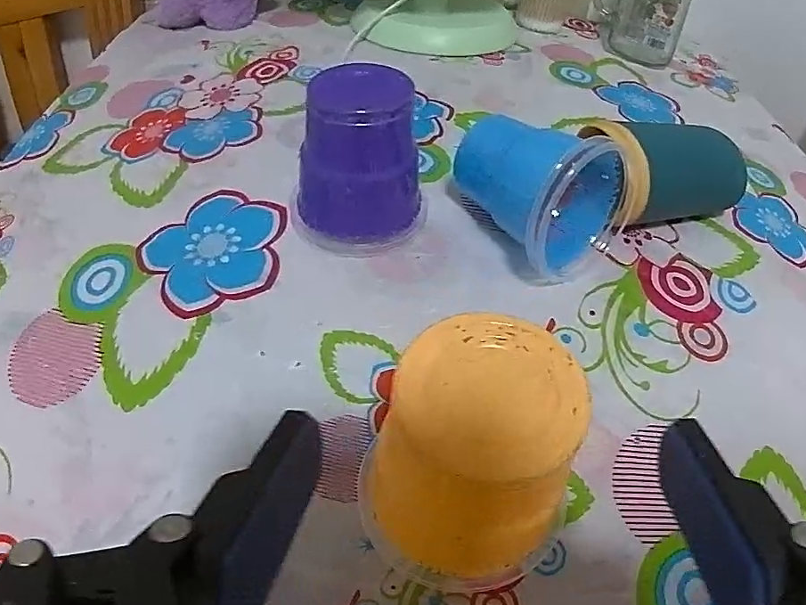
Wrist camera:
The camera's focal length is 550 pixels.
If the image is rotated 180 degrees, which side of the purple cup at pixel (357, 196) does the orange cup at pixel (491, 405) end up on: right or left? Left.
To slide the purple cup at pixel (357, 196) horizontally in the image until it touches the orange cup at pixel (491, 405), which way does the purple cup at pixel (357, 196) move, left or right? Right.
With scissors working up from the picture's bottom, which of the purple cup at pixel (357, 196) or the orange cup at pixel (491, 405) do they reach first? The orange cup.
